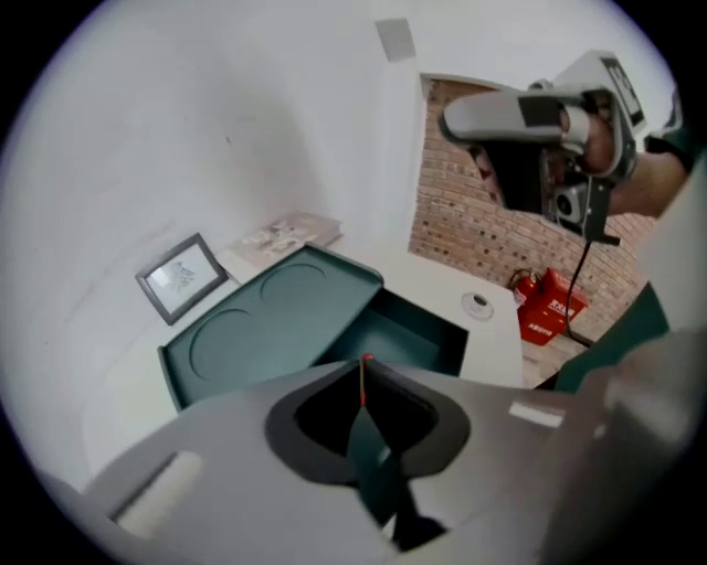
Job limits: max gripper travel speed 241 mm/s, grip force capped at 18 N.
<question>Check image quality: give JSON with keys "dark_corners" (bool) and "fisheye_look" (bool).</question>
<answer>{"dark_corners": true, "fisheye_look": true}</answer>
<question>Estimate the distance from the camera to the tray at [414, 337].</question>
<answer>The camera is 8.8 inches from the tray at [414, 337].</answer>
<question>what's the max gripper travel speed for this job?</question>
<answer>The max gripper travel speed is 241 mm/s.</answer>
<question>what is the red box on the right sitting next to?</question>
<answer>a red fire extinguisher</answer>
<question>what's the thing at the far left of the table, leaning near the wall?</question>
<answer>a dark-framed picture</answer>
